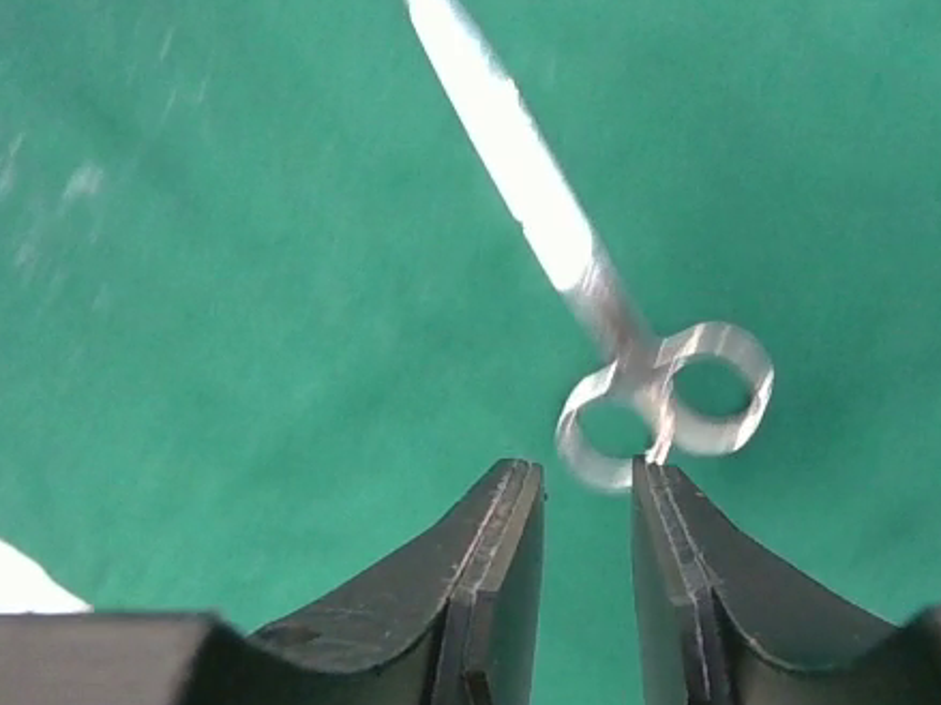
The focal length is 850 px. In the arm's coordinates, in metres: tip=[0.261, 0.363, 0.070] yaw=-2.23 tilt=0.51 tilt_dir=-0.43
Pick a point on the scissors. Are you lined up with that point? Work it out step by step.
Scissors: at (641, 358)
Where the gripper would land: (603, 353)
Offset right in the picture ≈ 0.008 m
Offset up in the picture ≈ -0.001 m
Picture right, in the arm's axes = (cos(yaw), sin(yaw)) = (cos(-2.23), sin(-2.23)) = (-0.612, -0.790)
Picture up, in the arm's axes = (-sin(yaw), cos(yaw)) = (0.790, -0.612)
Move = offset right × picture right + offset up × picture up = 0.008 × (-0.612, -0.790) + (-0.001) × (0.790, -0.612) = (-0.006, -0.006) m
New position = tip + move = (0.261, 0.363) + (-0.006, -0.006) = (0.255, 0.357) m
Length of the move = √((-0.006)² + (-0.006)²) = 0.008 m
Lined up (within 0.02 m)? 0.008 < 0.02, so yes
